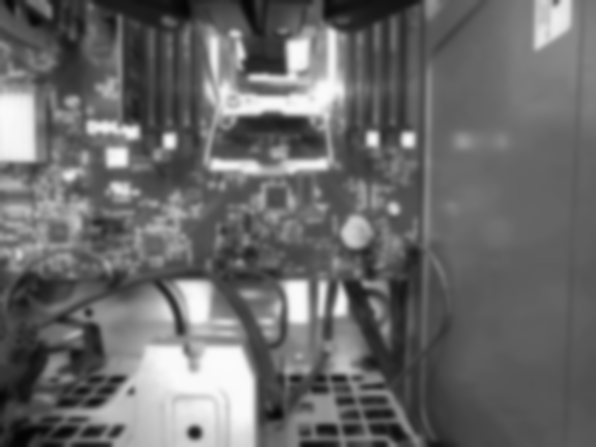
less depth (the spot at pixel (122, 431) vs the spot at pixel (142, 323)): The spot at pixel (122, 431)
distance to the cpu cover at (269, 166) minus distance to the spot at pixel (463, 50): 0.046 metres
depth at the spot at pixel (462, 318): 0.178 metres
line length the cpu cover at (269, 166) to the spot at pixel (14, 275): 0.167 metres
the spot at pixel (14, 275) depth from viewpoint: 0.220 metres
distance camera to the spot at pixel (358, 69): 0.222 metres
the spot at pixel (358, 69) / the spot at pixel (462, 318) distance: 0.152 metres
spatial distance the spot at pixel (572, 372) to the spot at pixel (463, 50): 0.144 metres
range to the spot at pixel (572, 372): 0.110 metres
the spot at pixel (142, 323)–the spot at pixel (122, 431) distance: 0.075 metres
